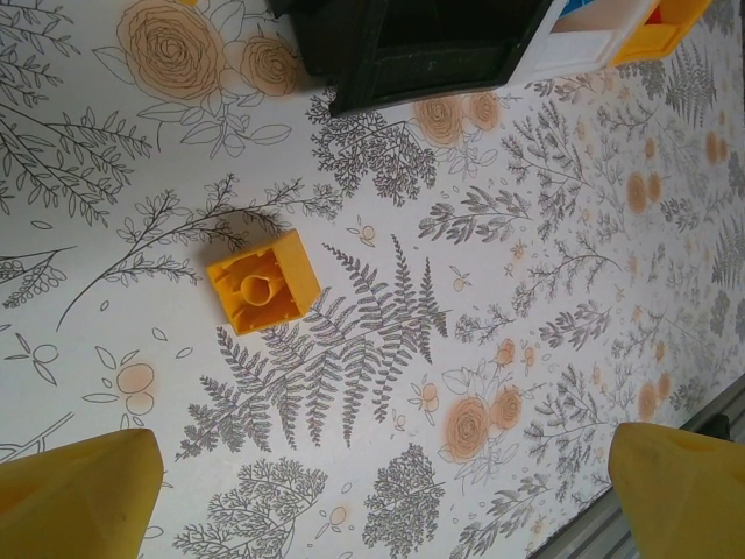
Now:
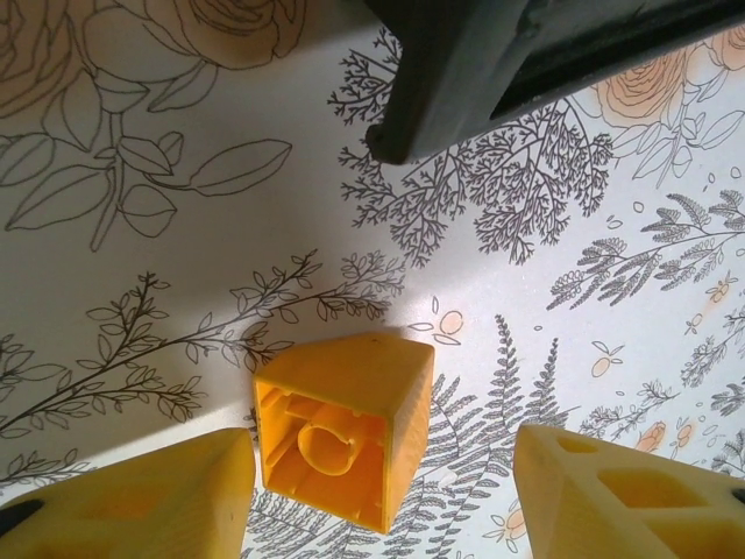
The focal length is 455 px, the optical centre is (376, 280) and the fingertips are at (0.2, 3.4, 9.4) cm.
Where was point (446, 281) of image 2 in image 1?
[363, 208]
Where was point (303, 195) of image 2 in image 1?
[295, 151]
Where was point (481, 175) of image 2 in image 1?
[373, 157]
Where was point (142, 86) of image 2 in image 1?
[237, 96]
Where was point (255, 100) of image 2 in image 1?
[277, 108]
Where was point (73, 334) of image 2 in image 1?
[197, 195]
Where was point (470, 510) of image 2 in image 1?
[397, 374]
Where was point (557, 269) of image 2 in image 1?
[419, 214]
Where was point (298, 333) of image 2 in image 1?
[294, 219]
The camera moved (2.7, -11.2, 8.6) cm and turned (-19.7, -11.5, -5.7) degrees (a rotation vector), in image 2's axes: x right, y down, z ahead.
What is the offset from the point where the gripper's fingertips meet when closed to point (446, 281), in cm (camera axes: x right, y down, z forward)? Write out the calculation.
In image 1: (363, 208)
Lens distortion: small
With the camera's turn undone = (363, 208) rotated by (19.7, 11.5, 5.7) degrees = (477, 32)
Disparity in y = 32 − 281 = -249 px
Pixels from centre = 32 − 280 = -248 px
Depth = (focal length × move down − pixels from centre × move ahead) ÷ disparity = (455 × (-11.2) − (-248) × 8.6) ÷ (-249) = (-5096 − (-2132.8)) ÷ (-249) = -2963.2 ÷ (-249) = 11.9 cm
Right of the camera = (x − centre x) × depth ÷ focal length = (446 − 376) × 11.9 ÷ 455 = 1.8 cm
Down from the camera = (y − centre y) × depth ÷ focal length = (281 − 280) × 11.9 ÷ 455 = 0.0 cm
Offset = (right, down, depth) − fingertips = (1.8, 0.0, 11.9) − (0.2, 3.4, 9.4) = (1.6, -3.4, 2.5) cm
Between the fingers? no
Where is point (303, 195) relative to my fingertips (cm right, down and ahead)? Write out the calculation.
In image 1: (295, 151)
Lens distortion: small
With the camera's turn undone = (295, 151) rotated by (19.7, 11.5, 5.7) degrees = (406, -46)
Disparity in y = -46 − 195 = -241 px
Pixels from centre = -46 − 280 = -326 px
Depth = (focal length × move down − pixels from centre × move ahead) ÷ disparity = (455 × (-11.2) − (-326) × 8.6) ÷ (-241) = (-5096 − (-2803.6)) ÷ (-241) = -2292.4 ÷ (-241) = 9.5 cm
Right of the camera = (x − centre x) × depth ÷ focal length = (303 − 376) × 9.5 ÷ 455 = -1.5 cm
Down from the camera = (y − centre y) × depth ÷ focal length = (195 − 280) × 9.5 ÷ 455 = -1.8 cm
Offset = (right, down, depth) − fingertips = (-1.5, -1.8, 9.5) − (0.2, 3.4, 9.4) = (-1.7, -5.2, 0.1) cm
Between the fingers? no
